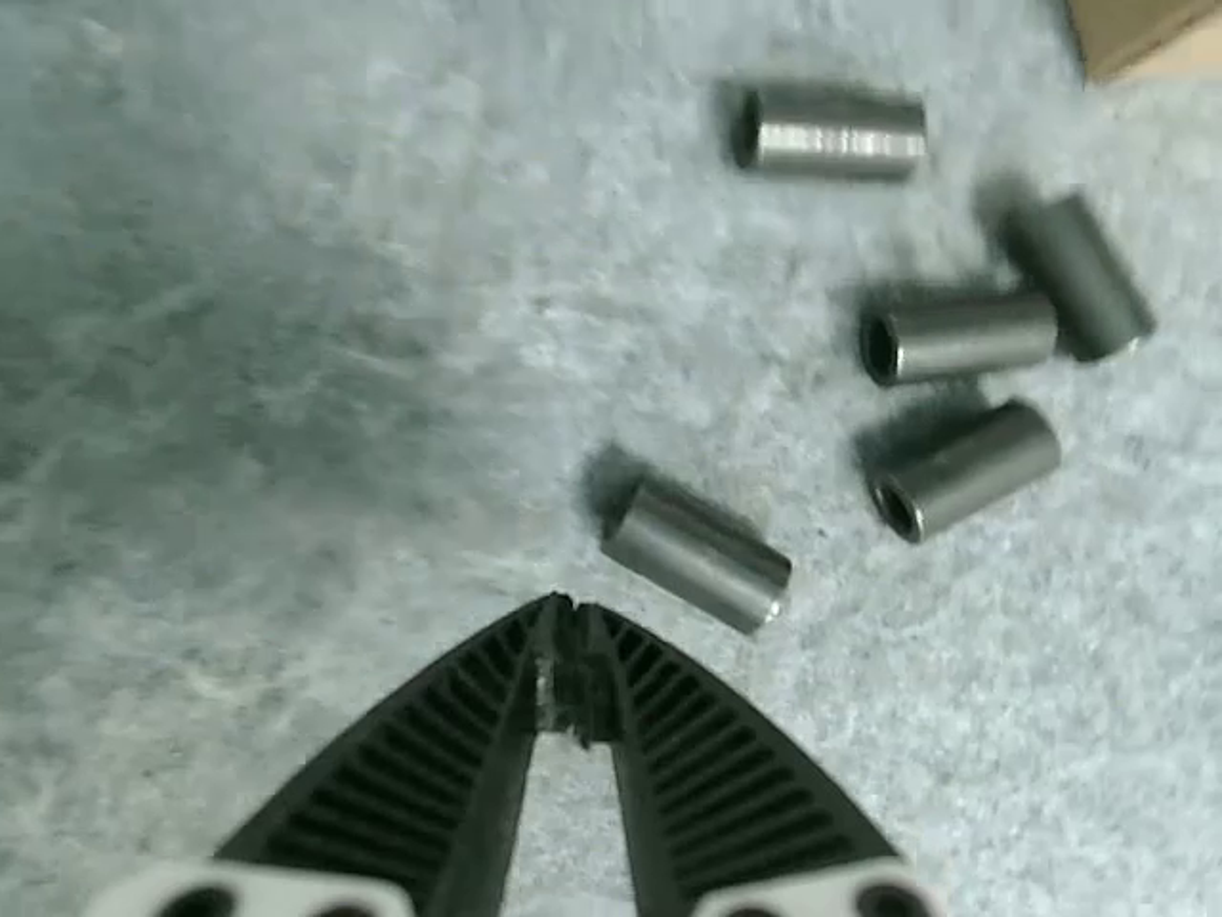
### What's the distance between the brown cardboard box at x=1131, y=37 and the smooth dark metal sleeve at x=999, y=333? Report lengths in metres. Digits only.
0.072

### how wide the smooth dark metal sleeve at x=999, y=333 is? Report lengths in metres. Digits only.
0.014

### Range to the smooth dark metal sleeve at x=999, y=333? Report lengths in metres. Digits only.
0.168

